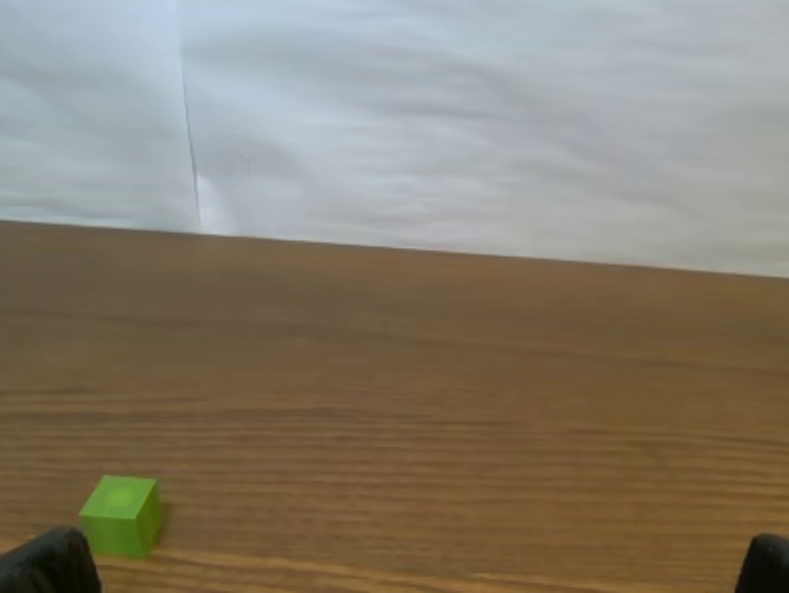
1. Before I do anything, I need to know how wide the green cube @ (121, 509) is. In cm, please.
Just about 3.4 centimetres.
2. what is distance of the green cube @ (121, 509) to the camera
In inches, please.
About 12.0 inches.
